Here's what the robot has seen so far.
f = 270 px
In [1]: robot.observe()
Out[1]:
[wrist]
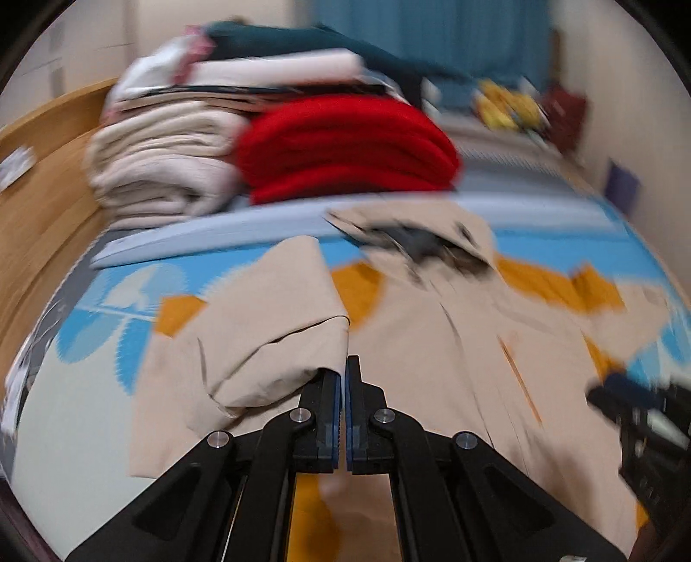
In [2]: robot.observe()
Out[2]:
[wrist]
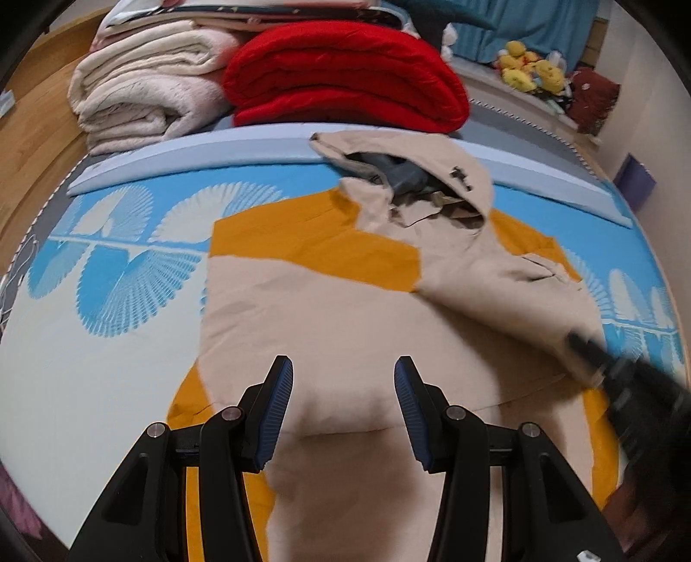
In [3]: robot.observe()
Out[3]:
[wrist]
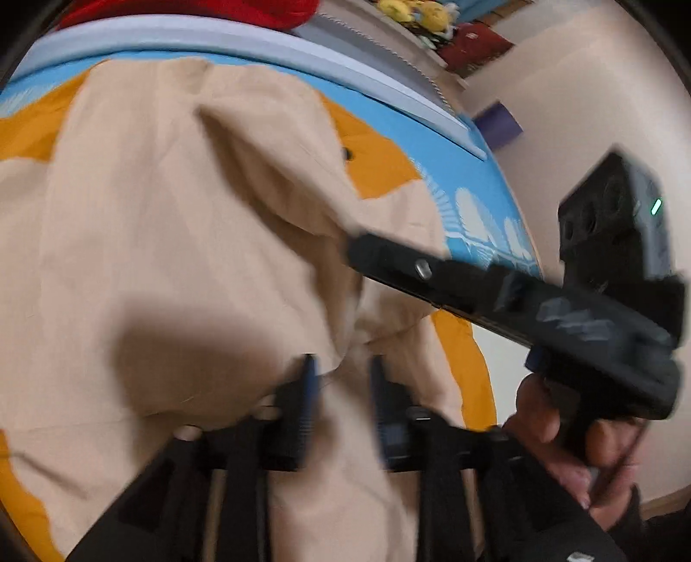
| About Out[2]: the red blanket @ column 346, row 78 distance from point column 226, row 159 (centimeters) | 30 |
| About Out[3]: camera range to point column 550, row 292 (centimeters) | 7 |
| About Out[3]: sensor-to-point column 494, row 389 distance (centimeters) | 39 |
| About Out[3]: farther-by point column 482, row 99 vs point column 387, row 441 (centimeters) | 88 |
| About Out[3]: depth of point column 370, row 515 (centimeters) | 18 |
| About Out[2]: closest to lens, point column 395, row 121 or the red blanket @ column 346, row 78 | red blanket @ column 346, row 78 |
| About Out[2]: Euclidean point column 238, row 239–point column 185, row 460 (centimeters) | 31 |
